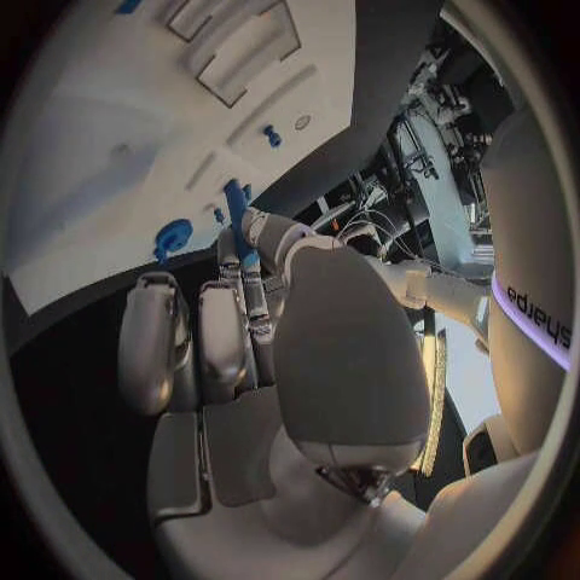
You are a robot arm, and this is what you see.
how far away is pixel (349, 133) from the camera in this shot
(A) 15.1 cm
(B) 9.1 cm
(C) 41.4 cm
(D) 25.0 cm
(D) 25.0 cm
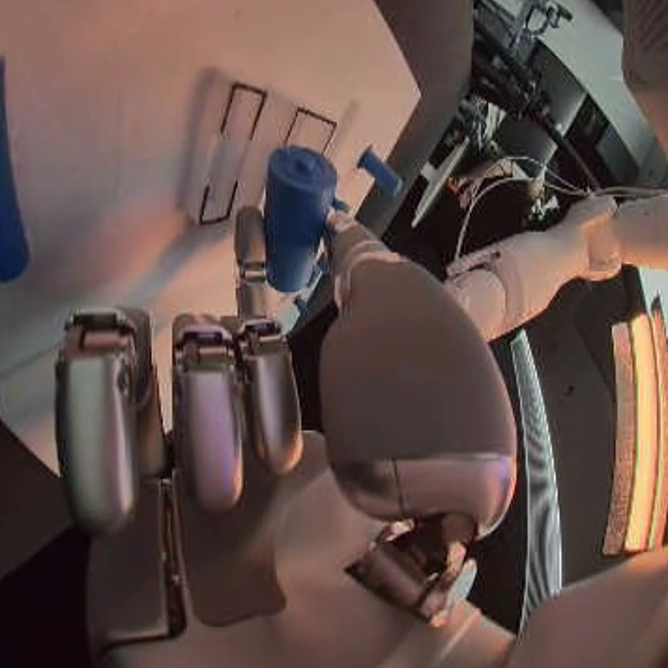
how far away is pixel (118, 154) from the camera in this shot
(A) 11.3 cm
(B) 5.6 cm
(B) 5.6 cm
